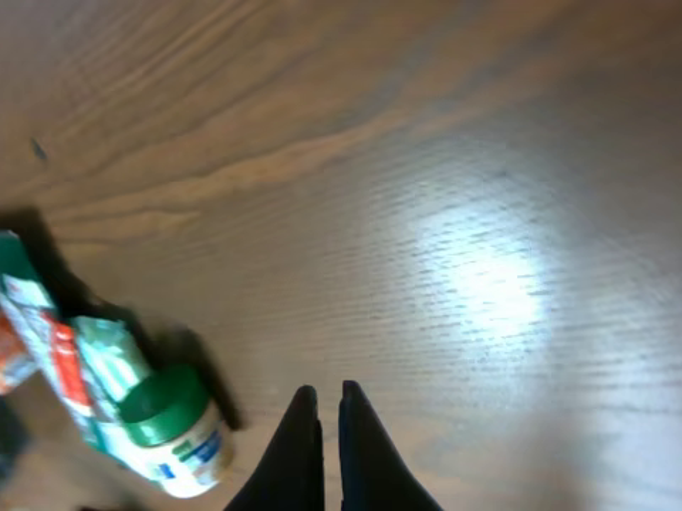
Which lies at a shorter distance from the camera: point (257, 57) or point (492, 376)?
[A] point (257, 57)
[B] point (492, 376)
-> [A] point (257, 57)
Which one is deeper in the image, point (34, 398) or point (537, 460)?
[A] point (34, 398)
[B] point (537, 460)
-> [A] point (34, 398)
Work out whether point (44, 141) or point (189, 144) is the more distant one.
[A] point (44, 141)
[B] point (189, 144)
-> [A] point (44, 141)
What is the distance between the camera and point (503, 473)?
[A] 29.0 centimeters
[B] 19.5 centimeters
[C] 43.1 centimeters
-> [A] 29.0 centimeters
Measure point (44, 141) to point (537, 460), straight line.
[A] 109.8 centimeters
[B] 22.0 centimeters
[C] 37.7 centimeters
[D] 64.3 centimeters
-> [C] 37.7 centimeters
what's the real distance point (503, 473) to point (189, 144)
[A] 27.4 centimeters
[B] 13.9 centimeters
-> [A] 27.4 centimeters
